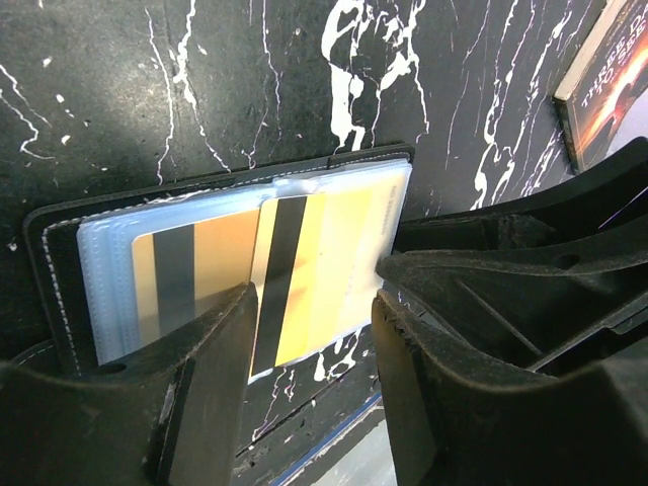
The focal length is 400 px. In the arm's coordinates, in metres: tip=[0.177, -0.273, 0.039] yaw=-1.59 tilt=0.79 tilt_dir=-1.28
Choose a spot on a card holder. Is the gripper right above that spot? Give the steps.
Card holder: at (53, 227)
Where the gripper would land: (285, 276)
Offset right in the image ≈ -0.065 m
Offset up in the image ≈ 0.050 m
Image right, in the arm's axes = (cos(yaw), sin(yaw)) = (cos(-1.59), sin(-1.59)) = (-0.019, -1.000)
Image up, in the arm's axes = (-sin(yaw), cos(yaw)) = (1.000, -0.019)
Move = offset right * image right + offset up * image up = -0.065 * (-0.019, -1.000) + 0.050 * (1.000, -0.019) = (0.051, 0.064) m
New position = tip + move = (0.177, -0.273) + (0.051, 0.064) = (0.228, -0.209) m
Distance to move = sqrt(0.051^2 + 0.064^2) = 0.082 m
Lined up (within 0.02 m)? 0.082 >= 0.02, so no
